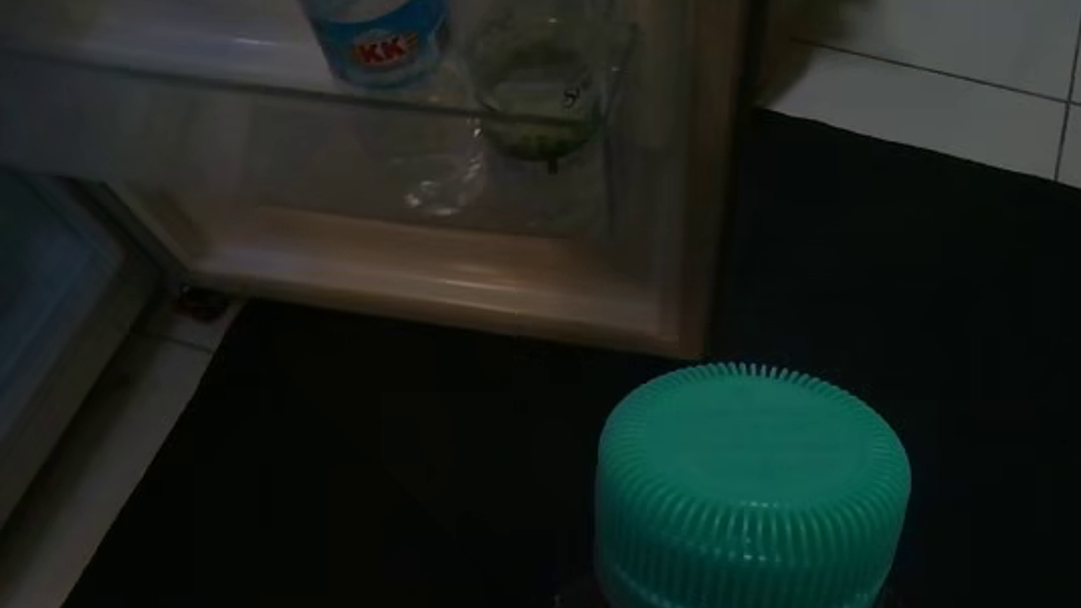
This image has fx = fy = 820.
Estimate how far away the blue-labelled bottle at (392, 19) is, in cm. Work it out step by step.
Real span ≈ 5.6 cm
Edges: (308, 19), (449, 19)
Span in the image = 449 - 308 = 141 px
Distance from the camera = focal length · real span / span in the image = 820 · 5.6 / 141 = 32.6 cm
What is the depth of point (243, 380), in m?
0.796
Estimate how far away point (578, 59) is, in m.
0.362
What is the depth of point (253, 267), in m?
0.749
